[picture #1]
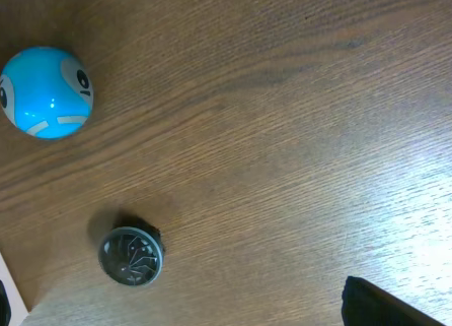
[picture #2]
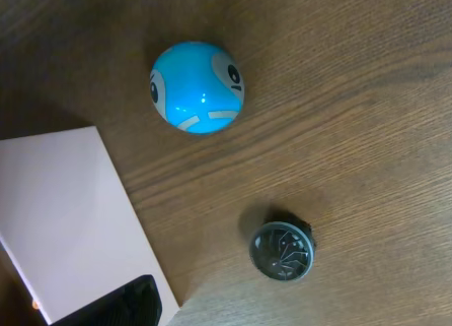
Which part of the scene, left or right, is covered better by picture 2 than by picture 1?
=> Left
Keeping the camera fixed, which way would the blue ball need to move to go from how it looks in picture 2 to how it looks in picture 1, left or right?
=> Left
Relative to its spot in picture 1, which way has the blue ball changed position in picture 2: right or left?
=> Right
